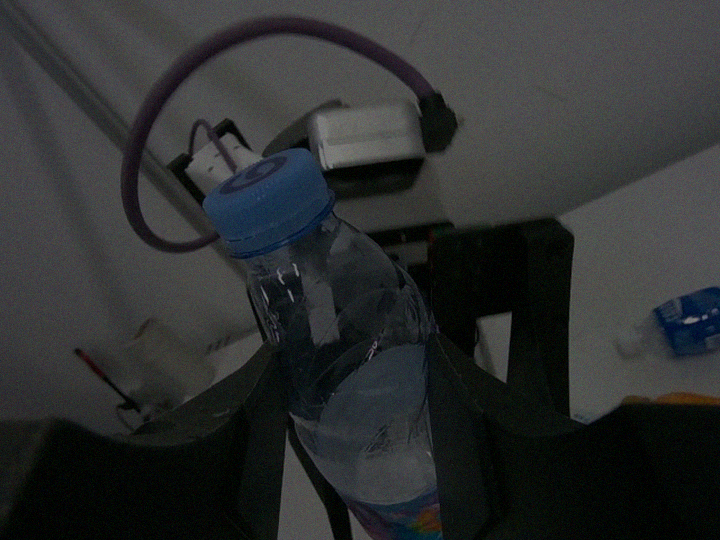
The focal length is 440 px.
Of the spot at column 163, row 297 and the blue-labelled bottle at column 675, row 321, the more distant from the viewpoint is the spot at column 163, row 297.
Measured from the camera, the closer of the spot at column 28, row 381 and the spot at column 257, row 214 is the spot at column 257, row 214.
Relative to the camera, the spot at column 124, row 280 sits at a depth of 1001 mm.
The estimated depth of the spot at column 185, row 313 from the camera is 1058 mm.
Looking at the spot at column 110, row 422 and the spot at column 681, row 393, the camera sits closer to the spot at column 681, row 393.
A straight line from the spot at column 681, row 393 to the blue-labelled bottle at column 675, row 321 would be 85 mm long.
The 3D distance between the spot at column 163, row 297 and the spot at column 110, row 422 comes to 562 mm.
